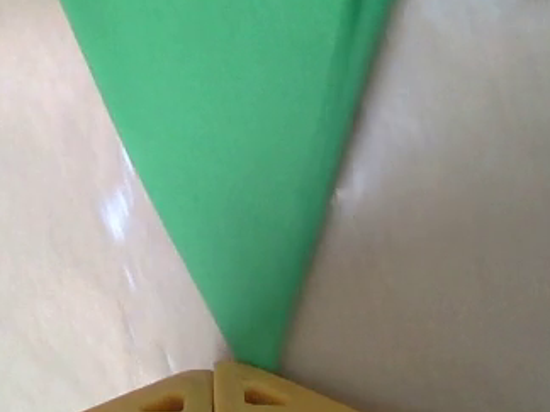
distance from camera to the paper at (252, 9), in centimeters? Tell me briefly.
Close to 7cm.
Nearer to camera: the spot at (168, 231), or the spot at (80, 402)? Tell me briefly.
Closer: the spot at (168, 231)
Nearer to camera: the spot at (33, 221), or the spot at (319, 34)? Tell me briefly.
The spot at (319, 34) is the nearer one.
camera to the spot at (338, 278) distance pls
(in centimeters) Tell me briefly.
Roughly 8cm.
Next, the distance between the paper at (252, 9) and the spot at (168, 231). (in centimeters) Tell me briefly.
I get 3cm.
